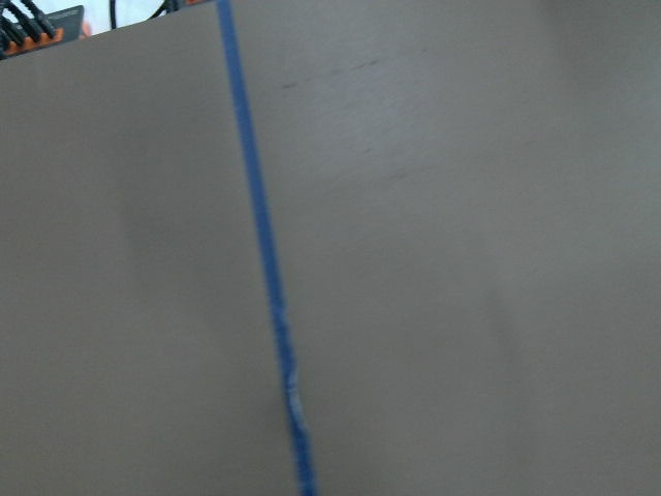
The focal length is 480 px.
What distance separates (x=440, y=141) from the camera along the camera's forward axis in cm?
31.7

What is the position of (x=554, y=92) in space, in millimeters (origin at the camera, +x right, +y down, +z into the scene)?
(148, -103, 318)

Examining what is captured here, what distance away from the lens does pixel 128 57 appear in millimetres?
347

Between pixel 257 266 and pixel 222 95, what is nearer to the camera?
pixel 257 266

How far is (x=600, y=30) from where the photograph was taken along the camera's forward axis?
326 millimetres

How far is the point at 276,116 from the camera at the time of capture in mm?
330

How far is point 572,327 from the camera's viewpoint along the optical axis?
0.951 ft

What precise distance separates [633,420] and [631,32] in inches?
9.97

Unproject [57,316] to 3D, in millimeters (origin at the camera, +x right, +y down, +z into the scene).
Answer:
(-181, 46, 314)

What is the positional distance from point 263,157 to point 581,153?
0.685 feet

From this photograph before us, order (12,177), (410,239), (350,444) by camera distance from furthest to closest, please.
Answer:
(12,177) > (410,239) > (350,444)

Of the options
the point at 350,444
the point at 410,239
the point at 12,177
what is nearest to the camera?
the point at 350,444

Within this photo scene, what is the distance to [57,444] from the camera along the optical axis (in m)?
0.299

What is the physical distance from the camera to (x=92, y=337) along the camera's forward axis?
31.0 cm

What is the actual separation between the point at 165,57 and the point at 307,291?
200 mm

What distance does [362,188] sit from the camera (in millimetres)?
315

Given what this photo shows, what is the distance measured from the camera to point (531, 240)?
0.987 feet

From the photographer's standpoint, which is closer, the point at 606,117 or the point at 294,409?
the point at 294,409

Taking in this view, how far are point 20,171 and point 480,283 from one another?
32.4 centimetres

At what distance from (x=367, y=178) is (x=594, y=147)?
14.8cm

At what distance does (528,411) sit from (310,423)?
0.426 feet

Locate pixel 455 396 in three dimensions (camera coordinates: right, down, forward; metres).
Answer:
(0.075, 0.090, 0.287)
